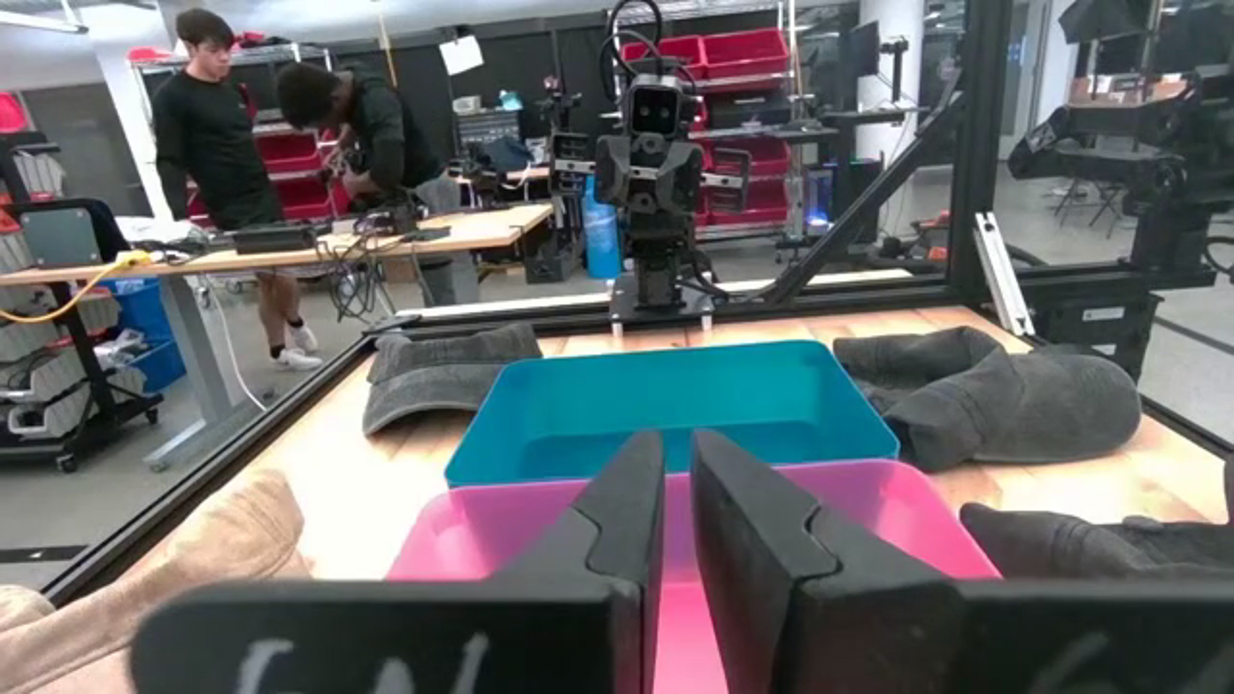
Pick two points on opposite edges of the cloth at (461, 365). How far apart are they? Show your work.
Physical size ≈ 18.3 cm
Edge pixels: (370, 387), (539, 348)
Size in the image = √((539 − 370)² + (387 − 348)²) = 173 px
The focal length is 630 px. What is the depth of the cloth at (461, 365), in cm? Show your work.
Depth = focal length × physical size / size in the image = 630 × 18.3 / 173 = 66.6 cm
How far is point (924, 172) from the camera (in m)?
0.811
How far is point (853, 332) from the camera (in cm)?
73.2
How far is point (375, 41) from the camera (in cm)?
454.3
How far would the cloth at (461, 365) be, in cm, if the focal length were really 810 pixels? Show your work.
Depth = focal length × physical size / size in the image = 810 × 18.3 / 173 = 85.7 cm
